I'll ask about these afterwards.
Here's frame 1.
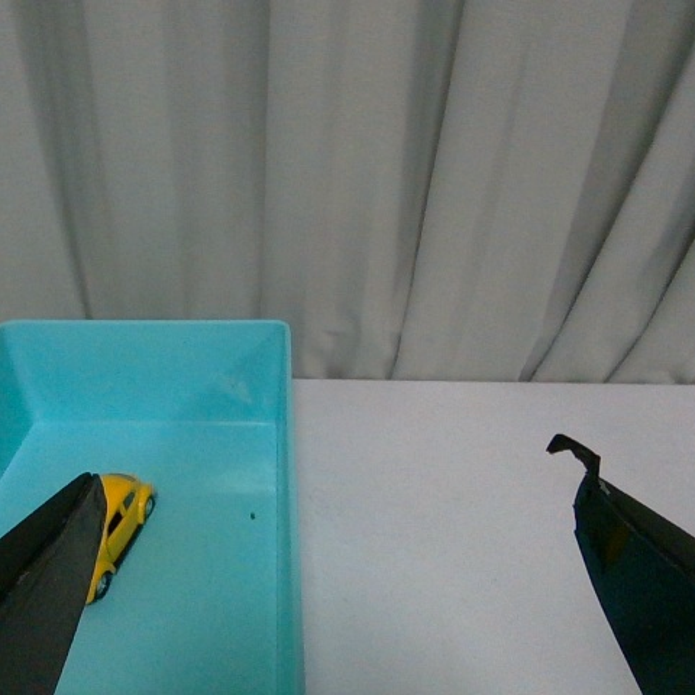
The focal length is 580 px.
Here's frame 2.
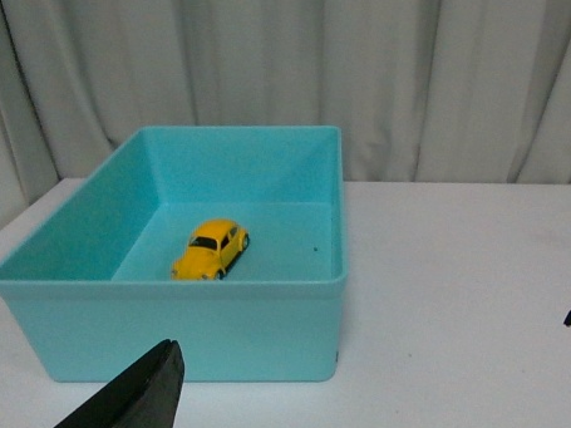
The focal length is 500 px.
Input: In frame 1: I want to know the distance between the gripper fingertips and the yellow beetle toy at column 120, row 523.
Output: 294 mm
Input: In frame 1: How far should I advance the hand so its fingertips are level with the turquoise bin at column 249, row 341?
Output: 319 mm
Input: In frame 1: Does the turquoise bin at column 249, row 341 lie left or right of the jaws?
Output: left
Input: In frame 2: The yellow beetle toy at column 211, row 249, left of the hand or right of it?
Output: left
